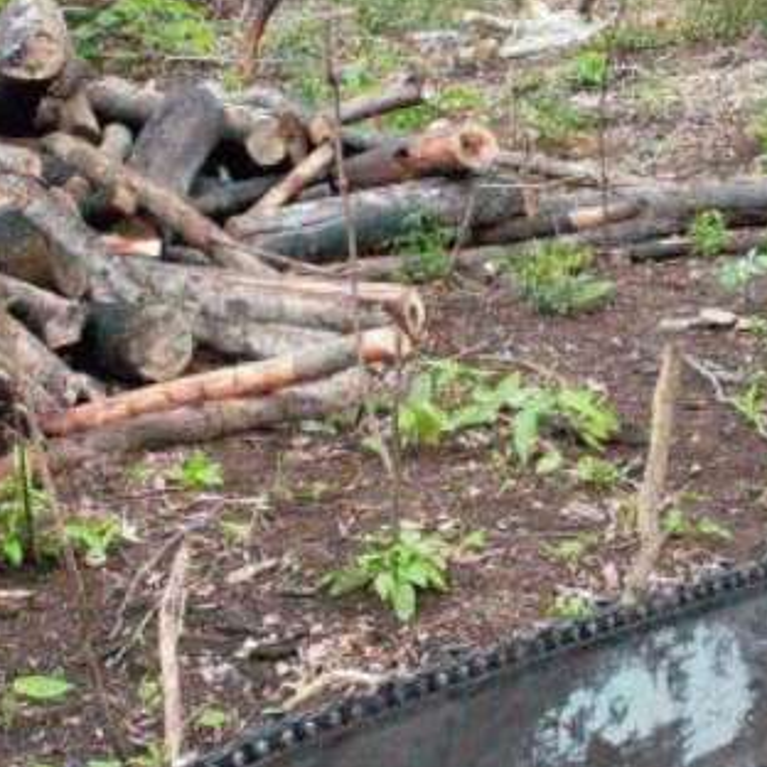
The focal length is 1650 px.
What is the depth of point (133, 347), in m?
5.05
